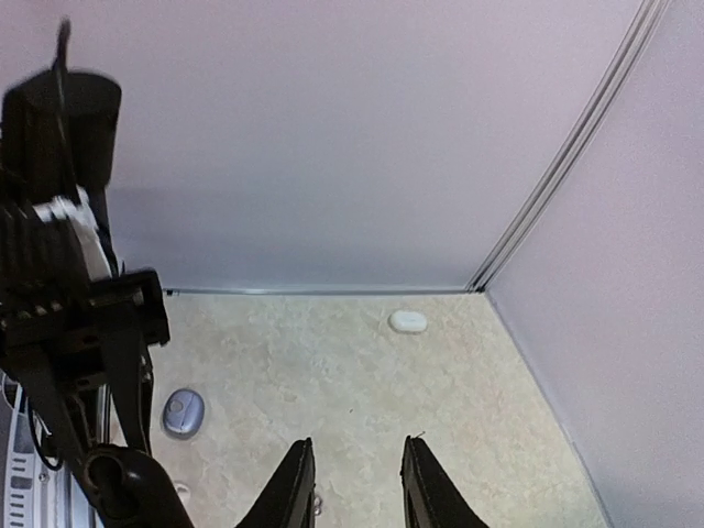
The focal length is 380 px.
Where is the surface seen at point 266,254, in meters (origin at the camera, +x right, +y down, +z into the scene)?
(-0.142, -0.012, 0.604)

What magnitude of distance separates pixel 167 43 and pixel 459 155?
0.449 m

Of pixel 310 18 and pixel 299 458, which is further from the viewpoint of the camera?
pixel 310 18

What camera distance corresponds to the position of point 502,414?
0.560m

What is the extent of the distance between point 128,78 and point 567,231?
73.5 cm

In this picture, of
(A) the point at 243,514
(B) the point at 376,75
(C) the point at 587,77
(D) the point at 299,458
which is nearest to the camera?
(D) the point at 299,458

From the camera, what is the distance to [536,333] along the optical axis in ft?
2.233

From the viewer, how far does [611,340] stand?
1.727ft

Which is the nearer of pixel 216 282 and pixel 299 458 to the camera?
pixel 299 458

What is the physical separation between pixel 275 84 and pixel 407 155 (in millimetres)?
227

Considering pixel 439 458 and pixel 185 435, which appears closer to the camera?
pixel 185 435

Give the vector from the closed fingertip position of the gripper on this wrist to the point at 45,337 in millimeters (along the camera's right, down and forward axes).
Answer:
(-139, -19, 33)

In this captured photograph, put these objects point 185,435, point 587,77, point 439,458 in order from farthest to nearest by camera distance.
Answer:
point 587,77 → point 439,458 → point 185,435

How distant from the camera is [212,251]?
0.562 meters

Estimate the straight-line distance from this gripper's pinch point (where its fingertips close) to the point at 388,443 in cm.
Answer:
42.3

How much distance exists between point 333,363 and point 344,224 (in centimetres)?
22.1

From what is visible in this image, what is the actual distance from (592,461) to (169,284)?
810 millimetres

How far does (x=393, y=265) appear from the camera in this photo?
0.719 m

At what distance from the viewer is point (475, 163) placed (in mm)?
591

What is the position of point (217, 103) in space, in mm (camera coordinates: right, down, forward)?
(-164, -191, 405)

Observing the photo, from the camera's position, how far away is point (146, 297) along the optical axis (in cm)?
16.9

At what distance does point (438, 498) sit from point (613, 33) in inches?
28.41

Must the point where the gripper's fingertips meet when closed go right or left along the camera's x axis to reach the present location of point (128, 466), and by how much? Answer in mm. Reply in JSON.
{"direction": "left", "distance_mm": 87}

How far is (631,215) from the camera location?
0.502 m

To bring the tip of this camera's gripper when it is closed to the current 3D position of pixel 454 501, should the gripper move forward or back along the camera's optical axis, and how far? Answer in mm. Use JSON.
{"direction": "back", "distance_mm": 32}

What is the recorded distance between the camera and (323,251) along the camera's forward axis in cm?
63.7

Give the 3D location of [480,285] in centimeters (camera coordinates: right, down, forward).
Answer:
(29.0, 5.3, 82.7)
